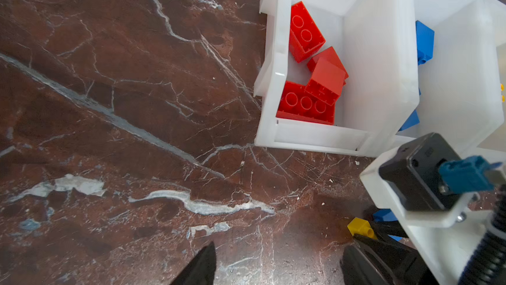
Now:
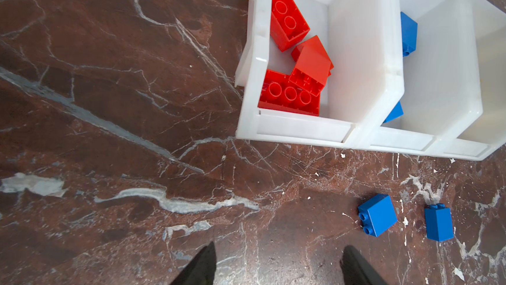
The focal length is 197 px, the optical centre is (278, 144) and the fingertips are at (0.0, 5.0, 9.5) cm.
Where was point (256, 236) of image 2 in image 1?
[271, 239]
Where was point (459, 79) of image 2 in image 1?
[478, 87]
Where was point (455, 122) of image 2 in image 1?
[474, 131]
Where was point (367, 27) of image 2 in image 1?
[382, 39]
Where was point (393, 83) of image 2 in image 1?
[408, 93]
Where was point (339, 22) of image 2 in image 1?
[354, 33]
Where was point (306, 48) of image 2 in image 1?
[322, 59]
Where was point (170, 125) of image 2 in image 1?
[194, 133]
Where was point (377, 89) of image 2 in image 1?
[392, 99]
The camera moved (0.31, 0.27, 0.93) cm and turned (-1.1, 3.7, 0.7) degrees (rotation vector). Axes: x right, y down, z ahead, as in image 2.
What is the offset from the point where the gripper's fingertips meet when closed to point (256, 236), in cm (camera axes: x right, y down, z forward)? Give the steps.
Same point in image 1: (271, 239)
Lens distortion: small
With the camera's turn undone = (271, 239) rotated by (1.1, -3.7, -0.7) degrees = (259, 235)
Disparity in x = 259 - 256 = 3 px, too small to triangulate
Depth by eye ~ 18.6 cm
Right of the camera ~ -2.1 cm
Down from the camera ~ 8.1 cm
Offset = (right, down, depth) - fingertips = (-2.1, 8.1, 18.6) - (0.0, 5.0, 9.5) = (-2.1, 3.1, 9.1) cm
Between the fingers? no
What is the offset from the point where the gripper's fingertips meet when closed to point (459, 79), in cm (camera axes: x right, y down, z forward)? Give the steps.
Same point in image 1: (478, 87)
Lens distortion: small
With the camera's turn undone = (478, 87) rotated by (1.1, -3.7, -0.7) degrees = (454, 84)
Disparity in x = 454 - 459 = -5 px, too small to triangulate
Depth by eye ~ 21.4 cm
Right of the camera ~ 19.8 cm
Down from the camera ~ -6.7 cm
Offset = (right, down, depth) - fingertips = (19.8, -6.7, 21.4) - (0.0, 5.0, 9.5) = (19.8, -11.7, 11.9) cm
Between the fingers? no
